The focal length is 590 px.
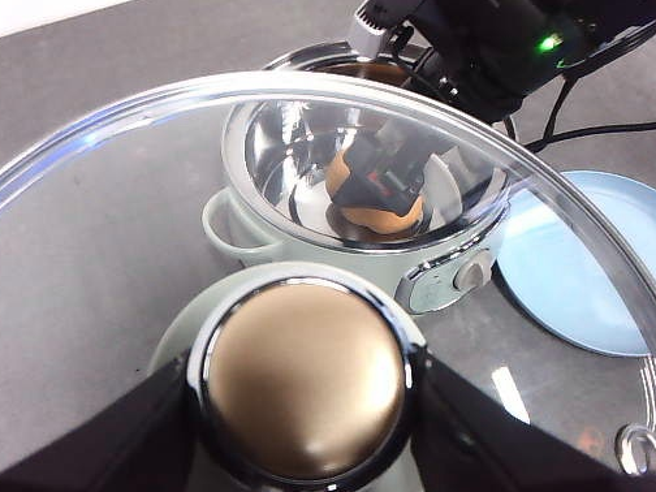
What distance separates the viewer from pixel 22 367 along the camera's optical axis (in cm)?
50.1

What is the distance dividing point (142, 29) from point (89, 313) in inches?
16.82

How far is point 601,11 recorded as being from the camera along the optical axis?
28.8 centimetres

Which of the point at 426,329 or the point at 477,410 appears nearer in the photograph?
the point at 477,410

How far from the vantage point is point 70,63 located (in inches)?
28.97

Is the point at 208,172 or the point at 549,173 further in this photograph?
the point at 208,172

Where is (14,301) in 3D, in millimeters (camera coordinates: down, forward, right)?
(51, 539, -290)

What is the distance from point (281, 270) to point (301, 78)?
11.8 centimetres

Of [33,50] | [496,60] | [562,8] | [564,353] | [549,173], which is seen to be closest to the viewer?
[549,173]

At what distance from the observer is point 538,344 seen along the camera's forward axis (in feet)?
1.711

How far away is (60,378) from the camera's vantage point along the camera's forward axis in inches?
19.53

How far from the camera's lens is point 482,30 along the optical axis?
1.016 feet

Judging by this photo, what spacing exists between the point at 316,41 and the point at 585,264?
0.427m

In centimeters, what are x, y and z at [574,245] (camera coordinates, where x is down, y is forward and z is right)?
(-0.1, 57.5, 23.4)

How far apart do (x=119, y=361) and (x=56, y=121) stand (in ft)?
1.073

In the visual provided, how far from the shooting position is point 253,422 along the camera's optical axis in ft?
0.344

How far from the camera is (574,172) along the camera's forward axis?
60.7 centimetres

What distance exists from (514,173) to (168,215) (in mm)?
446

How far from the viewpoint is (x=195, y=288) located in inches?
21.65

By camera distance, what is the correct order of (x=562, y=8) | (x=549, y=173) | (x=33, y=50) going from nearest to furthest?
(x=549, y=173), (x=562, y=8), (x=33, y=50)

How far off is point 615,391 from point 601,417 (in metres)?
0.027

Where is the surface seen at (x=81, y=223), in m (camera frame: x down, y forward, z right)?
(-0.023, 0.592, -0.251)

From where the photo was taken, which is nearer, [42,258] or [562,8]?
[562,8]
